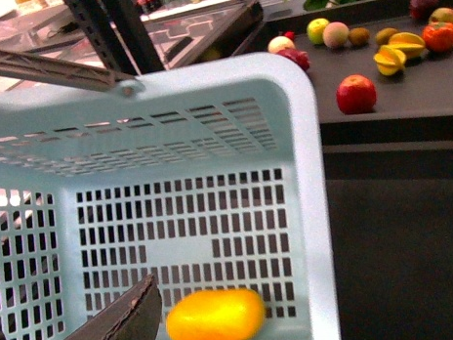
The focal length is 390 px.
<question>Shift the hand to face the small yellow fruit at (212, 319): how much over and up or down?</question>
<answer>8 cm to the left and 24 cm down</answer>
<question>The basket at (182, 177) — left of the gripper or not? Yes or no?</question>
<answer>yes</answer>
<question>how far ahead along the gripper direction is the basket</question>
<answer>approximately 33 cm</answer>
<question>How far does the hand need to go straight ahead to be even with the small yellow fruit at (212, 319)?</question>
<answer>approximately 21 cm</answer>
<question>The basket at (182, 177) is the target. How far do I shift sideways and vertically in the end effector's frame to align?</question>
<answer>12 cm to the left and 14 cm down</answer>
